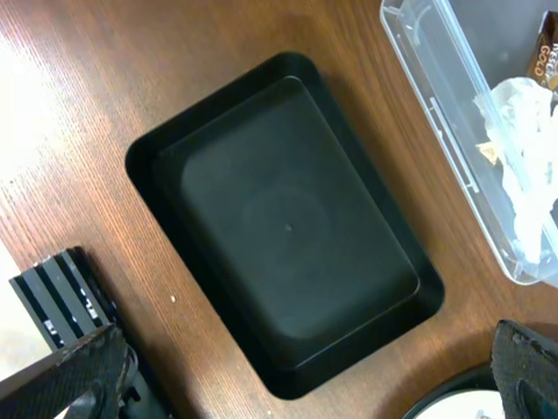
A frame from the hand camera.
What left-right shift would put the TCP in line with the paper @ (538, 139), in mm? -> right 201 millimeters
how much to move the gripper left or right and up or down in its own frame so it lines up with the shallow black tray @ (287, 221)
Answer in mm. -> left 25 millimeters, down 100 millimeters
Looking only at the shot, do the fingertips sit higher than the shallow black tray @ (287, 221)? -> no
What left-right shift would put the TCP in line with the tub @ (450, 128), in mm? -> right 135 millimeters
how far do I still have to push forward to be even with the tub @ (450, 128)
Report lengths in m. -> 0.298 meters
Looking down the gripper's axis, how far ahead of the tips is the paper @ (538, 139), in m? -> 0.258 meters
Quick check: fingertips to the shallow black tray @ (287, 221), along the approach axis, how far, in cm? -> 25.6 centimeters
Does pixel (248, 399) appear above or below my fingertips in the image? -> below
